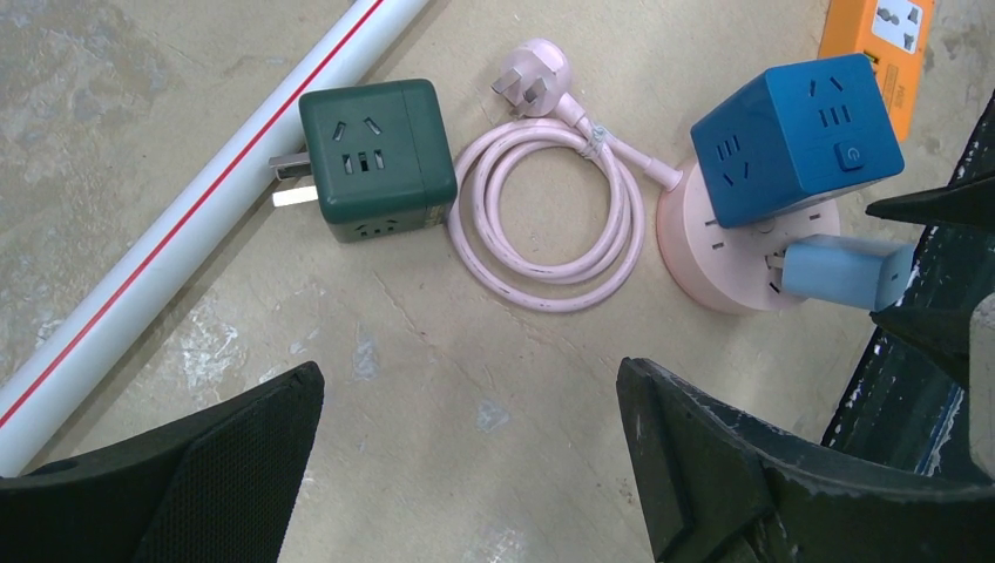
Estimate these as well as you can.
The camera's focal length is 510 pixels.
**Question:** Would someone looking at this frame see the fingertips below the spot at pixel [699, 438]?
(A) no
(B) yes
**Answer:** A

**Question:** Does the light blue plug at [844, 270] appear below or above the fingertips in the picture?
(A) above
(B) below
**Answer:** A

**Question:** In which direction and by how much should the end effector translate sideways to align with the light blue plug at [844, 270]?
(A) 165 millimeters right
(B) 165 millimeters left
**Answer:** A

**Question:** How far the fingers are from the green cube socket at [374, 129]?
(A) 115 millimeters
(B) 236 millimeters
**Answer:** A

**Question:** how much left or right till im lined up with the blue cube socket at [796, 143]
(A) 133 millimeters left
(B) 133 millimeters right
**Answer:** B

